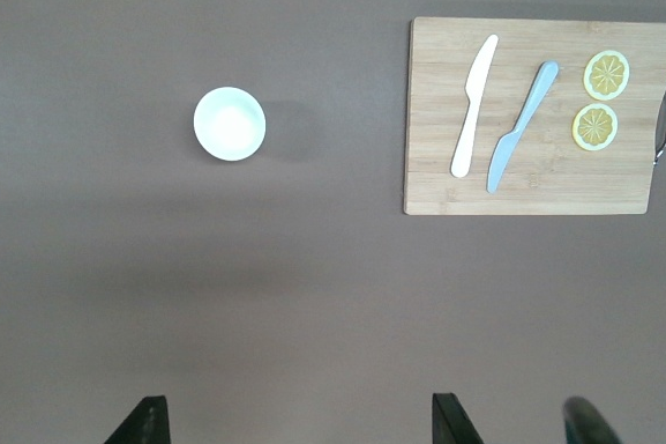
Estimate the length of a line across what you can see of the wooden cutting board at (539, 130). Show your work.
Real size ≈ 23.8 cm
Endpoints: (537, 214), (542, 20)
Apparent size = sqrt((542 - 537)^2 + (214 - 20)^2) = 194 px
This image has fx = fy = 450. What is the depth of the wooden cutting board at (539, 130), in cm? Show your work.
Distance = focal length * real size / apparent size = 450 * 23.8 / 194 = 55.2 cm
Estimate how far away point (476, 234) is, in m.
0.598
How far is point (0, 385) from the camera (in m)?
0.604
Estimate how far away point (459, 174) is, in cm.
56.5
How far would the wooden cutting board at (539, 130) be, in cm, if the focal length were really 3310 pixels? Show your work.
Distance = focal length * real size / apparent size = 3310 * 23.8 / 194 = 406.1 cm
